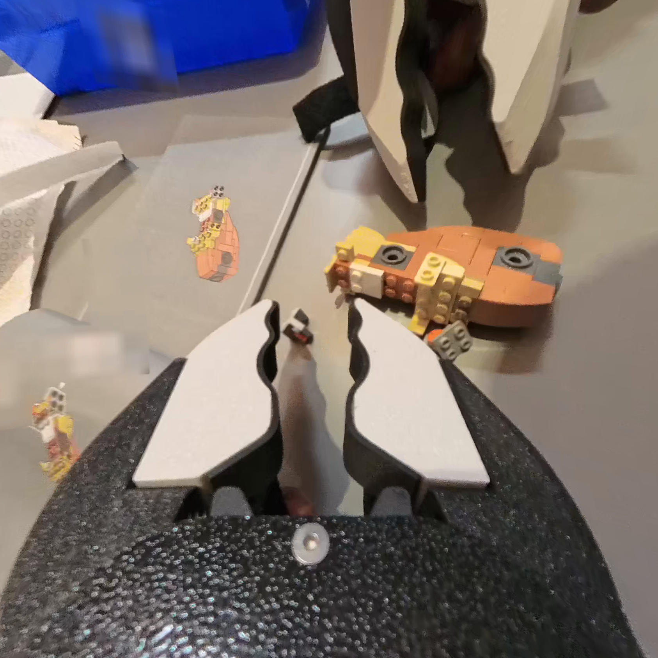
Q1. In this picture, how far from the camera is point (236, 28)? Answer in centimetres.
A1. 22.8 cm

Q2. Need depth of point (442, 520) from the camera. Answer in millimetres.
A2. 58 mm

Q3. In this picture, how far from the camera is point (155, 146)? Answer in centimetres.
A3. 24.9 cm

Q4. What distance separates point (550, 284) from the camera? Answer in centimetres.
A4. 12.6 cm

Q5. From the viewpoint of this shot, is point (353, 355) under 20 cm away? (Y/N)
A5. Y

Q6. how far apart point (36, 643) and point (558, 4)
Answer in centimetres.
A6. 18.9 cm

